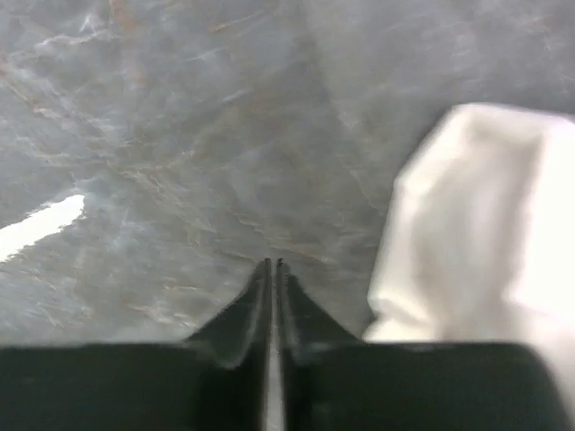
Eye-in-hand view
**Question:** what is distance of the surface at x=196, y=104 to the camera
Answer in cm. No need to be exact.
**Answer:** 16 centimetres.

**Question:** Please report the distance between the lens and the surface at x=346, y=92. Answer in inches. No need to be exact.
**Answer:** 7 inches.

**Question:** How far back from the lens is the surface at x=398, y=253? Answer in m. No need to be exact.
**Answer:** 0.21 metres.

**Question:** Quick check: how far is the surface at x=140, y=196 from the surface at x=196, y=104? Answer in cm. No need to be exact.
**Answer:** 4 centimetres.

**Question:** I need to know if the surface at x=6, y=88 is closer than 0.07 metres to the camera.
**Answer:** No.

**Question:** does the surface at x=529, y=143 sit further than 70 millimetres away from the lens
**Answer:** Yes.

